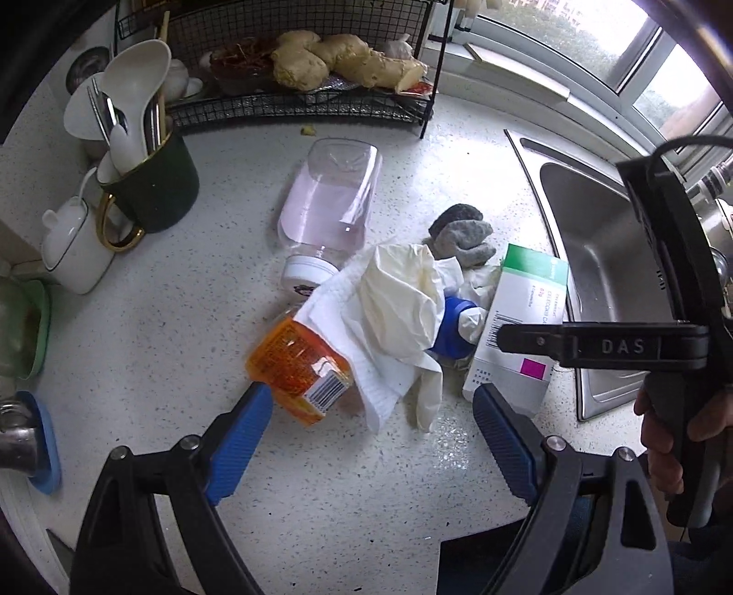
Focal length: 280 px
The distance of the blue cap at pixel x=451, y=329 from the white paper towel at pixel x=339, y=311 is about 9 cm.
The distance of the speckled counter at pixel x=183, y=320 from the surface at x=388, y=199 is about 23 cm.
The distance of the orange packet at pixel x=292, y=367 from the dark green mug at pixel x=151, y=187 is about 20 cm.
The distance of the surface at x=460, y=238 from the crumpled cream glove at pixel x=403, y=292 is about 10 cm.
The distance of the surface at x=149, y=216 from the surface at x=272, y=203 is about 13 cm.
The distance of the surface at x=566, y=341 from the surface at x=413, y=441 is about 14 cm.
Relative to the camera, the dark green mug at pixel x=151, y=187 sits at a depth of 17 cm.
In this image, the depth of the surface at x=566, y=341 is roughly 14 cm.
